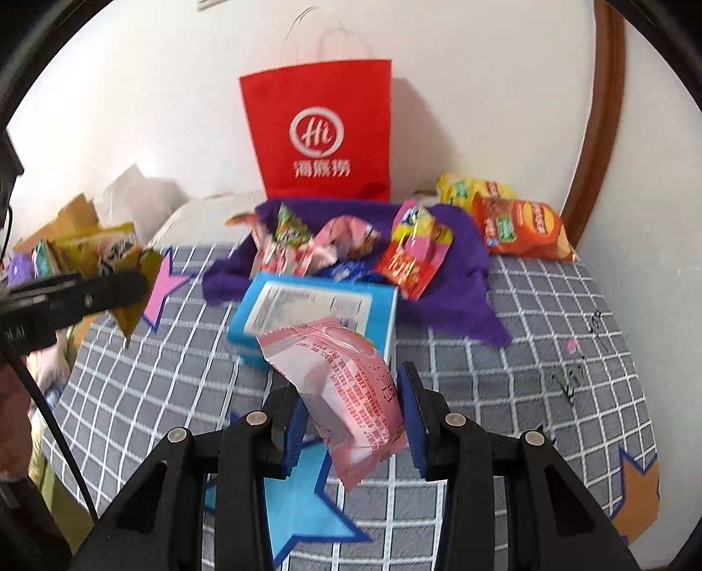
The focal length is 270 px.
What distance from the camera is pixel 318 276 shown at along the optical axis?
0.355 metres

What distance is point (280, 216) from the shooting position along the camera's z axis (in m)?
0.376

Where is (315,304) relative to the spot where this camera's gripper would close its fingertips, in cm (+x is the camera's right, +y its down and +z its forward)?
(-4.1, -3.1, 12.7)

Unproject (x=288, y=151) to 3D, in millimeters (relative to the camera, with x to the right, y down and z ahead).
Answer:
(-112, -241, 386)

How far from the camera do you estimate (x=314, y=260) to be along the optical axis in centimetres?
35.2

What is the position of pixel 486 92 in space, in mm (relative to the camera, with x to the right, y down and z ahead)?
(249, -395, 358)

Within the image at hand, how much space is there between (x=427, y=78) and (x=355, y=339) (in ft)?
1.657

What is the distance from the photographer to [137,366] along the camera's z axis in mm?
267

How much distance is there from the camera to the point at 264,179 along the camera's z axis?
17.02 inches

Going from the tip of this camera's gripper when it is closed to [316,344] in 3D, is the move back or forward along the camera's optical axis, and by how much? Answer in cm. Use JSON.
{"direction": "back", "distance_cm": 2.8}

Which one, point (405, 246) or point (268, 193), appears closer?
point (405, 246)

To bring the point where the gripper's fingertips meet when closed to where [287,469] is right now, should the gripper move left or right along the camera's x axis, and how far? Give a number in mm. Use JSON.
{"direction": "left", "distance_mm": 21}

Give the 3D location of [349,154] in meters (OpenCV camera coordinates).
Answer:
(-0.012, -0.227, 0.383)

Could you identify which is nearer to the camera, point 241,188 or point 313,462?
point 313,462

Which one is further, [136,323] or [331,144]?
[331,144]

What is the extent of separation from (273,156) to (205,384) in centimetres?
36.3

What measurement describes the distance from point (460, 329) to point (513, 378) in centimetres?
8.5

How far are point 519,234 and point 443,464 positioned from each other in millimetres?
407

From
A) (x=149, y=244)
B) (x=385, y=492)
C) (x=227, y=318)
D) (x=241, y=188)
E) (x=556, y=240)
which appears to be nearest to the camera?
(x=385, y=492)

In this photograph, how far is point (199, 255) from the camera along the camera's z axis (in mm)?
406

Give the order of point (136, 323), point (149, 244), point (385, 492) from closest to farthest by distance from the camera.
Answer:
point (136, 323) → point (385, 492) → point (149, 244)

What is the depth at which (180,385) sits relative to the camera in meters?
0.255

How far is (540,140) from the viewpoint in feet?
1.332

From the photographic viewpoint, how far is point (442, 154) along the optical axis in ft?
1.561

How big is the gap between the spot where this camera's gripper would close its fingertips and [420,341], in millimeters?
178

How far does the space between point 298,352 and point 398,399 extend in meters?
0.044

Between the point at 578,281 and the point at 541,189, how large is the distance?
28.0cm
